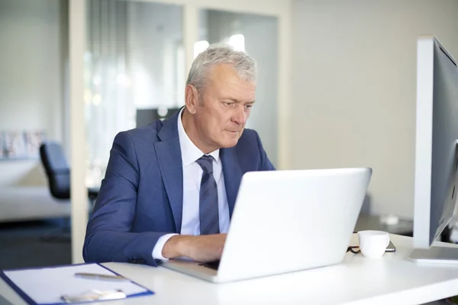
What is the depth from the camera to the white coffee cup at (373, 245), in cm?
173.4
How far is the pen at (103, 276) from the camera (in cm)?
142.4
